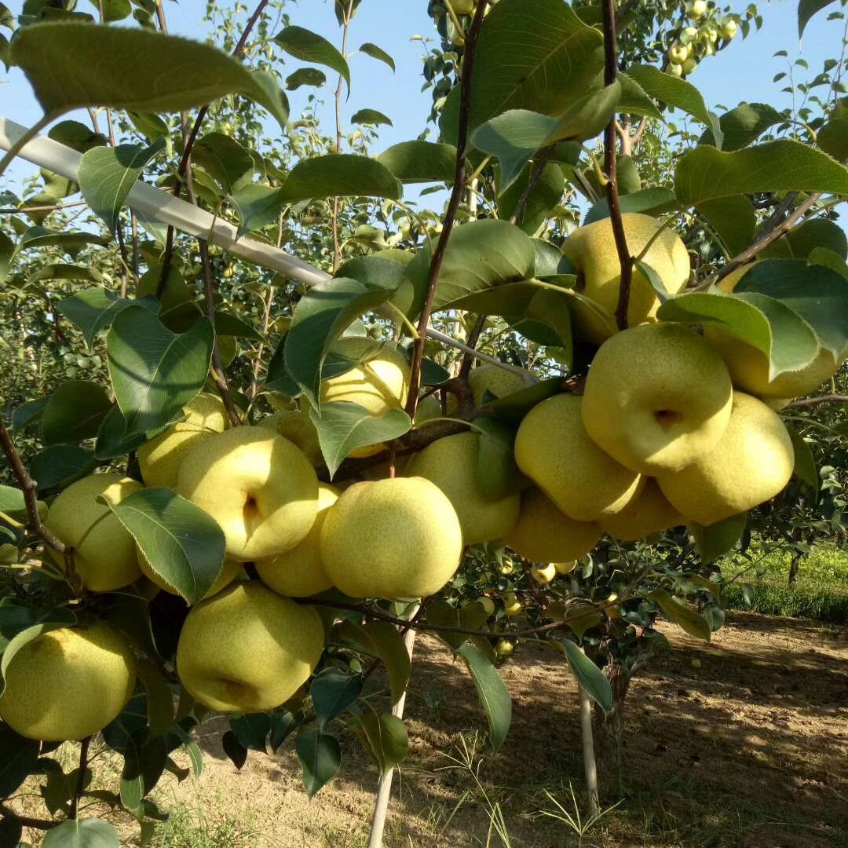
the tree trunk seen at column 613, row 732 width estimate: 0.086 m
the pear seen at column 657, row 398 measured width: 0.085 m
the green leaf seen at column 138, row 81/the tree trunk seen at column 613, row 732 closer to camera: the green leaf
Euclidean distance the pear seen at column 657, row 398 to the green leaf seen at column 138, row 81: 0.326 m
